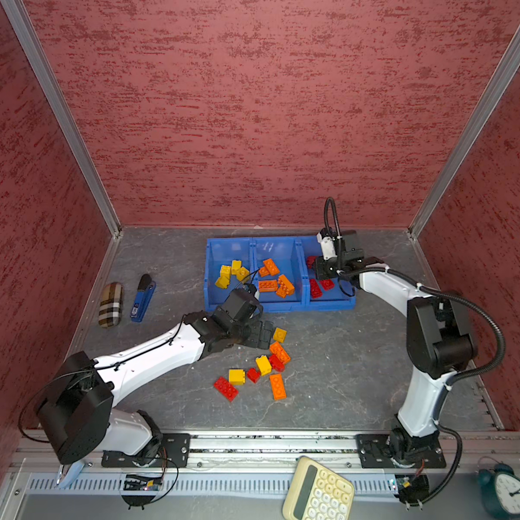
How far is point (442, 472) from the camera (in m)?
0.733
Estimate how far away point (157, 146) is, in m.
0.998
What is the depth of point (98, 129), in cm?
96.5
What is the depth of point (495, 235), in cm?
87.0
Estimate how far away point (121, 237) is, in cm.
123.4
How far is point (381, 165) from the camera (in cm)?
104.3
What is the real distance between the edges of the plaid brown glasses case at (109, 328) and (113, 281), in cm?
16.1
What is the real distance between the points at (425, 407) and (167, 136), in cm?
95.8
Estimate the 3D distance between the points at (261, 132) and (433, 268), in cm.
81.1
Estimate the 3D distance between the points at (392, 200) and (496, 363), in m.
0.804
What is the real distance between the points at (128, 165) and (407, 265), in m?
1.040
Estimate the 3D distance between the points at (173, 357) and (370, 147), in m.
0.862
